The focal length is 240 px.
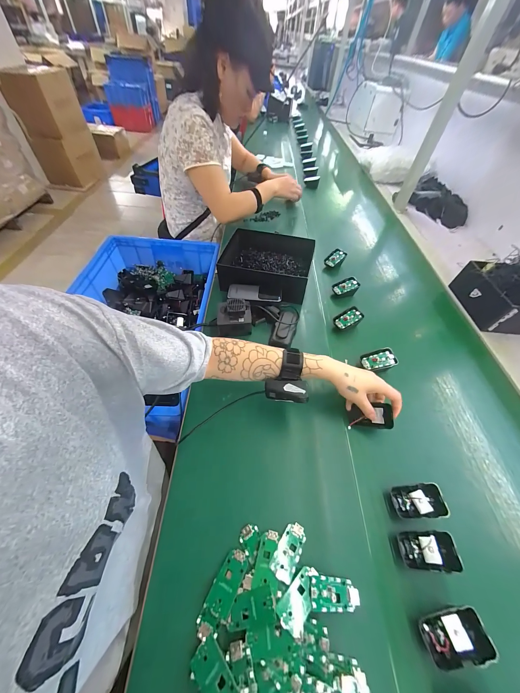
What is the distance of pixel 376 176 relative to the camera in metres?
1.255

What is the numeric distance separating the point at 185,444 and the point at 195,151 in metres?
0.814

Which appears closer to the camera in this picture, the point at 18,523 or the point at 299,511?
the point at 18,523

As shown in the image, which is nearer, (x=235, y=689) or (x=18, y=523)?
(x=18, y=523)

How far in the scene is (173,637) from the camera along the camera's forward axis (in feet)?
0.936

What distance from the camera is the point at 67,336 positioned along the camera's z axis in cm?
19.6

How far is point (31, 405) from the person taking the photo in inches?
6.79

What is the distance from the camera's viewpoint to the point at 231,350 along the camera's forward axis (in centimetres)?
38.6

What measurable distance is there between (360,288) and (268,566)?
129.4 cm

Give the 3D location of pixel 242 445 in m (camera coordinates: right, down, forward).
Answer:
(-0.031, 0.174, 0.418)

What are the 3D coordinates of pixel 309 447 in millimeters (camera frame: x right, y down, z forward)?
(87, 178, 419)

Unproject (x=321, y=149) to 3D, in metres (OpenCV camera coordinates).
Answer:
(0.411, -1.322, 1.599)

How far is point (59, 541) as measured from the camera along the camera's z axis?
17.5cm

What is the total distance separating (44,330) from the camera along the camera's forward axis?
18.3 centimetres

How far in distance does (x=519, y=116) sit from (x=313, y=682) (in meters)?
1.584

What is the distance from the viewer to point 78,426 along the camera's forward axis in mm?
202

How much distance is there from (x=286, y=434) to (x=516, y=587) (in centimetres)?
36.9

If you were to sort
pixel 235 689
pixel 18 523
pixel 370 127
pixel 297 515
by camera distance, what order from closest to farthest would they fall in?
pixel 18 523, pixel 235 689, pixel 297 515, pixel 370 127

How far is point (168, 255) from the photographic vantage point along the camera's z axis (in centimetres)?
88.8

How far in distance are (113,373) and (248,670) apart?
1.146ft

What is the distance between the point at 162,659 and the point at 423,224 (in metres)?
1.434

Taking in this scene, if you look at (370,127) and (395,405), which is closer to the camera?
(395,405)

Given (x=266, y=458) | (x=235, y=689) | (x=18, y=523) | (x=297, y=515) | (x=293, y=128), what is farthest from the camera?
(x=293, y=128)
